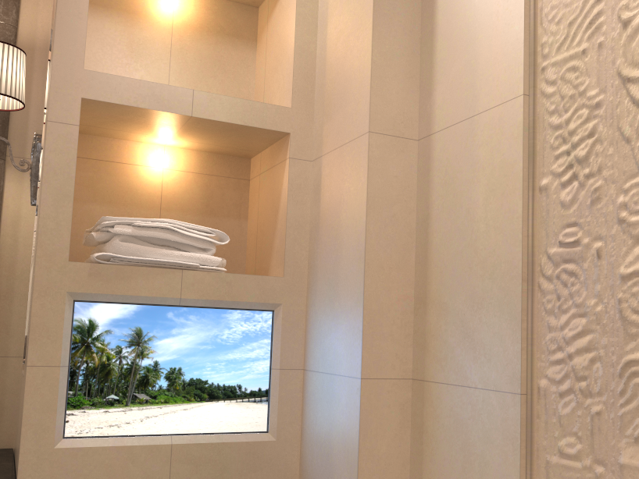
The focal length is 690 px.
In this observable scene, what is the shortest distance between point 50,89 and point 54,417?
33.8 inches

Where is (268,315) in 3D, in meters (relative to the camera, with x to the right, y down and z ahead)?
(-0.15, 0.23, 2.06)

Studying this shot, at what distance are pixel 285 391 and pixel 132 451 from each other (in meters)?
0.46

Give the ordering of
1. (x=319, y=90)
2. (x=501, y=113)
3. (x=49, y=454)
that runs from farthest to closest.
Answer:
(x=319, y=90)
(x=49, y=454)
(x=501, y=113)

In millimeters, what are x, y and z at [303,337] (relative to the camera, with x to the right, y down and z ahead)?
(-48, 296, 2083)

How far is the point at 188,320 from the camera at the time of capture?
6.45 ft

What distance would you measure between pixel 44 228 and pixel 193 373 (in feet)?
1.83

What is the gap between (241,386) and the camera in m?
2.01

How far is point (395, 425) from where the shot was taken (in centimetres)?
176

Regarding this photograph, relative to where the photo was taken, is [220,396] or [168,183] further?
[168,183]

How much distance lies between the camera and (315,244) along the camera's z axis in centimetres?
207

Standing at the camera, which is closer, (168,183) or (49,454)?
(49,454)

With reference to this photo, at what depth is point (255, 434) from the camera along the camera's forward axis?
2.00 m

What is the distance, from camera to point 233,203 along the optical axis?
7.98 ft

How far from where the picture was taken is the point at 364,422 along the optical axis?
1722 millimetres

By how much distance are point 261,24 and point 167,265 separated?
1031 millimetres

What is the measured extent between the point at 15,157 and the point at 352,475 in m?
1.47

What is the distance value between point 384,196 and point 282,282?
452 millimetres

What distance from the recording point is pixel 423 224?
181 centimetres

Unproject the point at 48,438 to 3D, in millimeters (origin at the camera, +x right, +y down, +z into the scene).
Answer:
(-690, 508, 1767)

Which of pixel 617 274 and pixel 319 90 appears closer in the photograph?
pixel 617 274

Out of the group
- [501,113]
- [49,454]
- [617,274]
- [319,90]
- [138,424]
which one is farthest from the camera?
[319,90]

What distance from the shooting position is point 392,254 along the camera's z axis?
5.93ft
